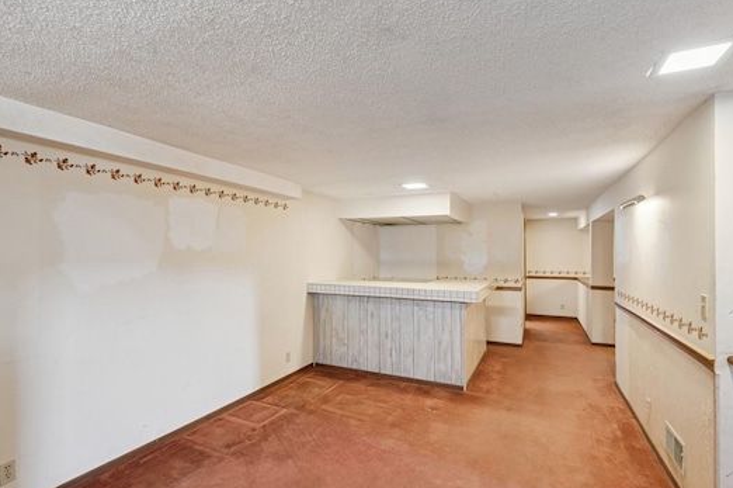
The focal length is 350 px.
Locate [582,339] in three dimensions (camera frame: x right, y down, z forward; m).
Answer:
(3.47, 1.56, 5.65)

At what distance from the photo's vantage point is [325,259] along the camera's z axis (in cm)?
462

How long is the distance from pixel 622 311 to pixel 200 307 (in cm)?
395

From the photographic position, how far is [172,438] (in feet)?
8.42

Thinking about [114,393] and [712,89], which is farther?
[114,393]

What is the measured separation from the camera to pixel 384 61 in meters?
1.41

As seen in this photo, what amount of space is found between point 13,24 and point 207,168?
5.31ft

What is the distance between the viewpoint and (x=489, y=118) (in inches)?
79.7

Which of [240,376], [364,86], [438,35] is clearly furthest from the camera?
[240,376]

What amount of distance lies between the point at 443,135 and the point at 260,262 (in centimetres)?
220

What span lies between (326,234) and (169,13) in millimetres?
3617

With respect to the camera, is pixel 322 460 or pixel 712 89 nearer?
pixel 712 89

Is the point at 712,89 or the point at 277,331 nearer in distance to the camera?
the point at 712,89

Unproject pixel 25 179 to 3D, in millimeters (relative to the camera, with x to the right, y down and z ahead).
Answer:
(-1899, -355, 1901)

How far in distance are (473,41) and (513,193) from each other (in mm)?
3493

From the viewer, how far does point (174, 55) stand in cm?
135

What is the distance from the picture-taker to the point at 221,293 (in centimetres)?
307

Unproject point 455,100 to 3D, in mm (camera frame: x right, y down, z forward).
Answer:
(442, -711, 1782)

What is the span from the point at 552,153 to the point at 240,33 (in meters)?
2.40

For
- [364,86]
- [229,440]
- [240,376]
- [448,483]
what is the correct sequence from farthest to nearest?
[240,376] → [229,440] → [448,483] → [364,86]

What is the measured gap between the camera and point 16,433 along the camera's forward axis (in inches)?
70.5

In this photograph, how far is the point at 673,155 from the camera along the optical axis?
2.21 metres

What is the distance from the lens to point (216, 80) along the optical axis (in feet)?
5.11
